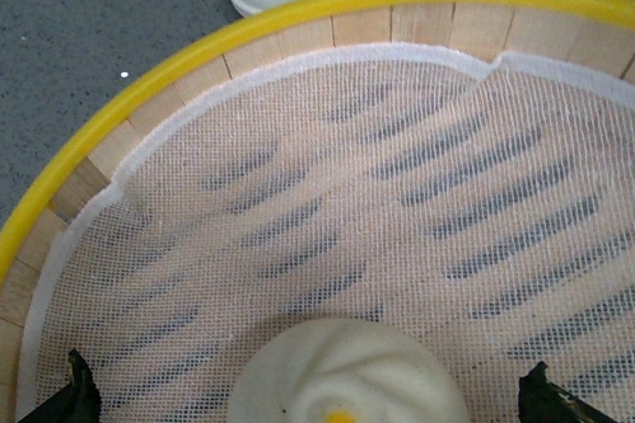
Horizontally speaking, is the steamer basket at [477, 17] right of the tool tip? Reply YES or NO.
YES.
In the tool frame, what's the up-or-down component of the offset to the steamer basket from the tool axis (m)? Reply in plain English.
The up/down move of the end effector in its own frame that lines it up with the steamer basket is 0.064 meters up.
Quick check: fingertips to the steamer basket, along the approach axis, how far (m)? Reply in plain English.
Ignoring sideways offset, the steamer basket is ahead of the fingertips along the approach axis by 0.083 meters.
